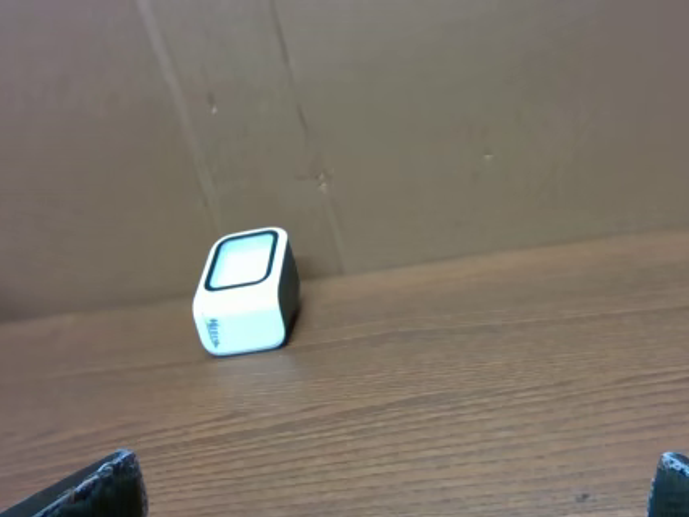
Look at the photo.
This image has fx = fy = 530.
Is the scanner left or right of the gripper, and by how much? Left 14.7cm.
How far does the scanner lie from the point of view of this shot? Around 51.0cm.
